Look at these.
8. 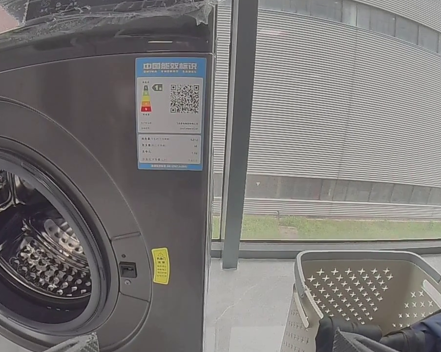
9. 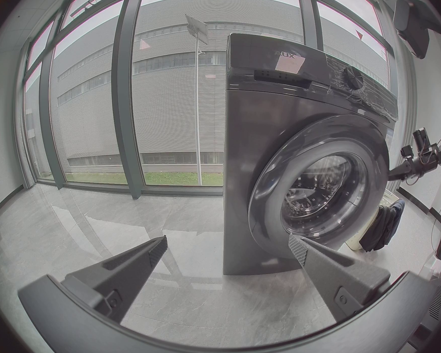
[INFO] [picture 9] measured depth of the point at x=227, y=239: 394 mm.
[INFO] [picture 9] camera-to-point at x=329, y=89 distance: 189 mm.
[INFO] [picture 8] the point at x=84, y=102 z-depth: 231 mm.
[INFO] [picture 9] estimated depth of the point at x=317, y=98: 204 mm.
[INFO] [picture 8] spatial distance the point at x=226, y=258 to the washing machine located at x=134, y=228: 812 mm.
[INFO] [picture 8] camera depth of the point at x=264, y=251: 1117 mm.
